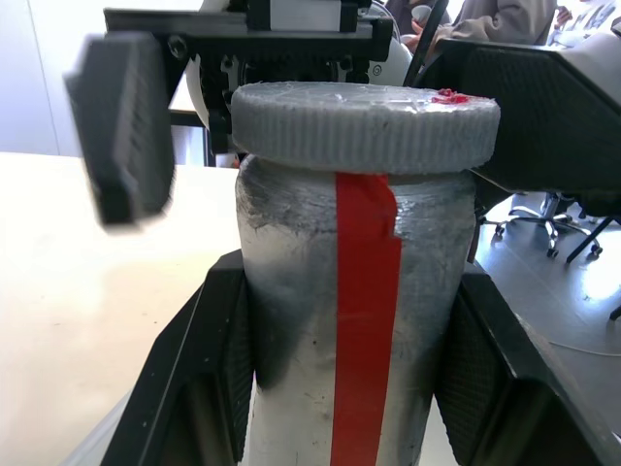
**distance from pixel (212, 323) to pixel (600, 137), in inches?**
3 inches

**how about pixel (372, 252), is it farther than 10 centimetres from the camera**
no

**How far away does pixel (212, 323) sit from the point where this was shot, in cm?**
7 centimetres

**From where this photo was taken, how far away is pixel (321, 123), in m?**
0.06 metres

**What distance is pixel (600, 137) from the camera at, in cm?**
8 centimetres

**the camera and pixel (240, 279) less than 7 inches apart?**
yes

